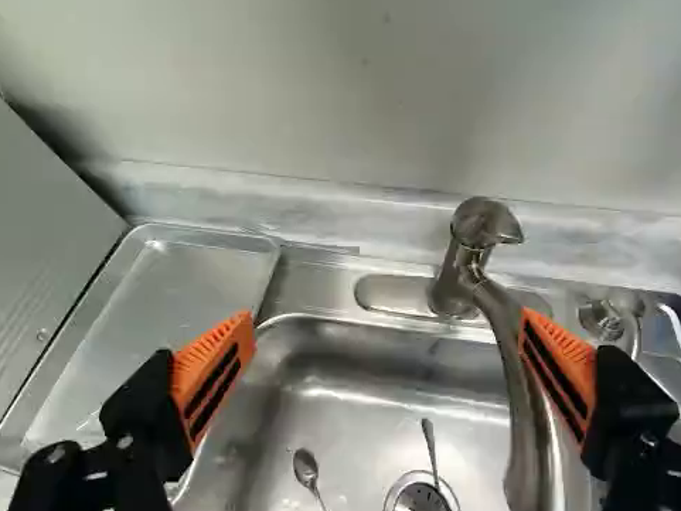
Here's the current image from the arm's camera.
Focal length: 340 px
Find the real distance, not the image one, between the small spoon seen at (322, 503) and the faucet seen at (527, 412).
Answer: About 45.8 cm.
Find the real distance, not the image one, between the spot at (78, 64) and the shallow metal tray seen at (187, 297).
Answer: About 29.7 cm.
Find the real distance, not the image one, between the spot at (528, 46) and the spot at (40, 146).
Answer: About 51.6 cm.
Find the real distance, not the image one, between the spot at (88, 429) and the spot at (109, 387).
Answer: About 4.6 cm.
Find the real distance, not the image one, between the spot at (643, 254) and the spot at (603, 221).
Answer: About 8.0 cm.
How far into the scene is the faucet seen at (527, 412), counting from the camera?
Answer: 19.8 cm or so.
